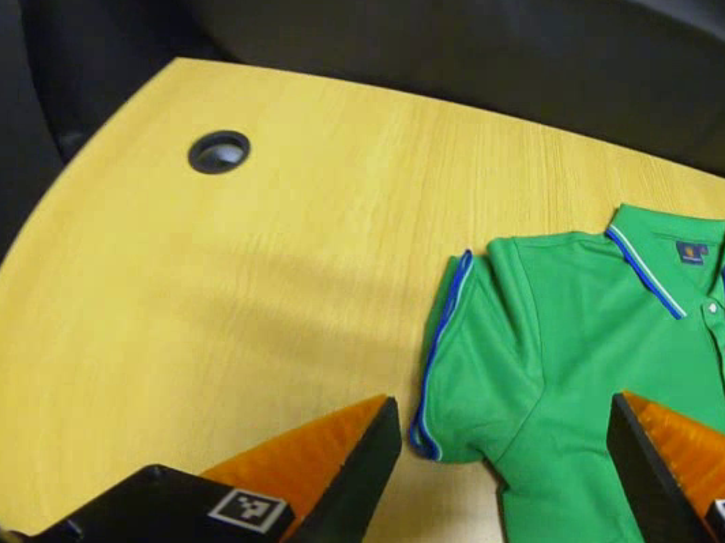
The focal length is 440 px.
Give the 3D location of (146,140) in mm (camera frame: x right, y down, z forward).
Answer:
(-214, -124, 359)

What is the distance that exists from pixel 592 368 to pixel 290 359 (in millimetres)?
191

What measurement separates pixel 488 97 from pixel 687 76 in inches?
8.12

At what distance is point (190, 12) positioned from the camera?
1.205 ft

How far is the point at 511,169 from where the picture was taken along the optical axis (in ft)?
1.191

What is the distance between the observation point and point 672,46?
27.0 centimetres

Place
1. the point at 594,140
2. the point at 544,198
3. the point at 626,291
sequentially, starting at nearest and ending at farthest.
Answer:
the point at 626,291
the point at 544,198
the point at 594,140

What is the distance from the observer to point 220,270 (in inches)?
11.42

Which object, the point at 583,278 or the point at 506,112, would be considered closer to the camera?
the point at 583,278

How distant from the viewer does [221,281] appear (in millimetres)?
286

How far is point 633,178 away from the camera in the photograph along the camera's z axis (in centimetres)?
36.9

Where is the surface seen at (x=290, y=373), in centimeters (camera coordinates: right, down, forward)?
(-4.5, 6.7, 25.1)

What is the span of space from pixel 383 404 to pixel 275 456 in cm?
4.7

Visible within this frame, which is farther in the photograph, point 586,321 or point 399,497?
point 586,321

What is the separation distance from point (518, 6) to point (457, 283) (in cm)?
27.6

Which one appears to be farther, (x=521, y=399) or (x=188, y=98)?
(x=188, y=98)

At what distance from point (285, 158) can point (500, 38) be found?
227mm

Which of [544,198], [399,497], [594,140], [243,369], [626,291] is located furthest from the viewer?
[594,140]

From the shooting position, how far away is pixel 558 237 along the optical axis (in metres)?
0.315

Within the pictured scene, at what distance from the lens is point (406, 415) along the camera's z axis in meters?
0.242

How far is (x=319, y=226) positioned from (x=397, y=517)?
222mm

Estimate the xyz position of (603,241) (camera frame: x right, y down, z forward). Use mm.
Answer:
(194, -26, 315)

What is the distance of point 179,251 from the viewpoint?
0.972ft
